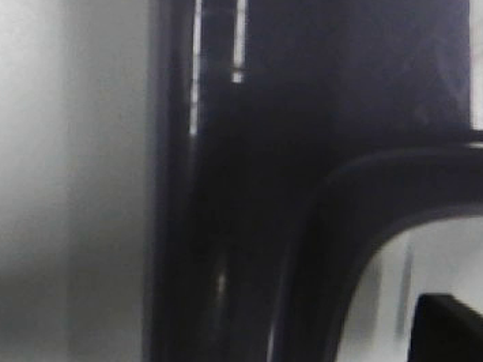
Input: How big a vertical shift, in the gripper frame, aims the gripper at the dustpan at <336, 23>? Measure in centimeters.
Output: Go 5.5 cm up.
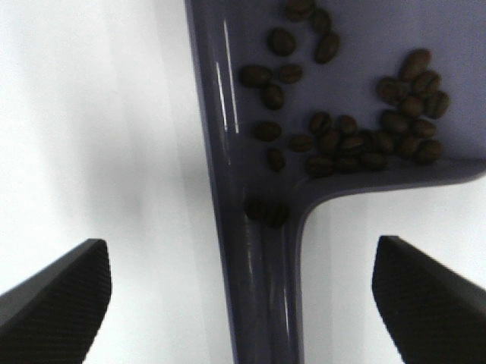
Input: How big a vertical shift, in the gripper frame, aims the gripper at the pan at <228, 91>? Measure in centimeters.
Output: Go 4.9 cm up.
